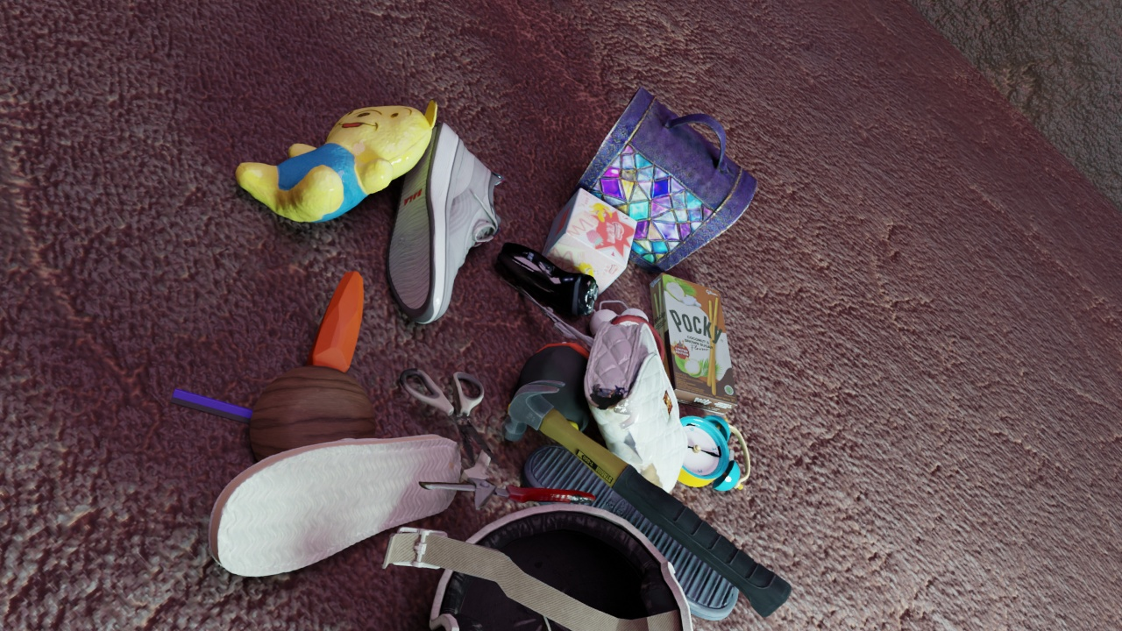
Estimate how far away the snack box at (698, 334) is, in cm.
110.8
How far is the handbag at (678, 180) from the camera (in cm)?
110.8
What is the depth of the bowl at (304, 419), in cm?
76.0
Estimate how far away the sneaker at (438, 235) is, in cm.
96.3
